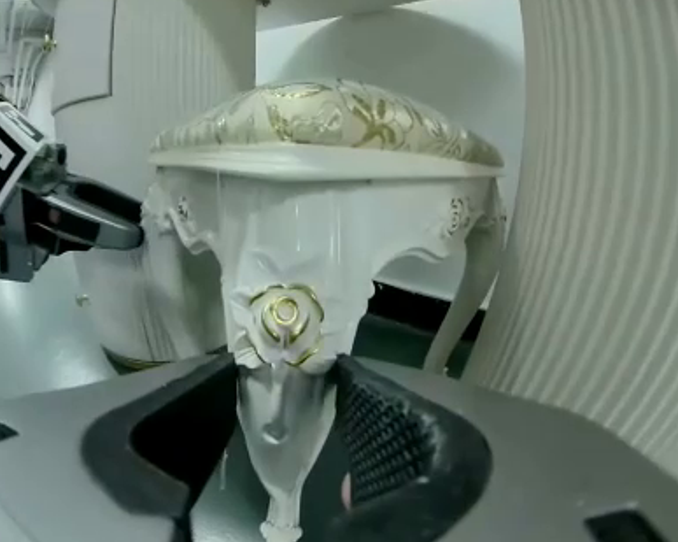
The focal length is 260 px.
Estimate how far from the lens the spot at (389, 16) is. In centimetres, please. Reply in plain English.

From where the picture was taken, the spot at (389, 16) is about 42.0 centimetres away.

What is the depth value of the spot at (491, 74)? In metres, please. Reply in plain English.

From the lens, the spot at (491, 74) is about 0.402 metres away.

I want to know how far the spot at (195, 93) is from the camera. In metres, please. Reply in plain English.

In this image, the depth of the spot at (195, 93) is roughly 0.283 metres.

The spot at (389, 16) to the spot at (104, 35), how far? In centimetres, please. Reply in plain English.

As the crow flies, the spot at (389, 16) to the spot at (104, 35) is 55.4 centimetres.

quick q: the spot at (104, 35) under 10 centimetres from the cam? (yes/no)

no

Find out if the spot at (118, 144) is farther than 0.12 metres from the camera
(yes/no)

yes

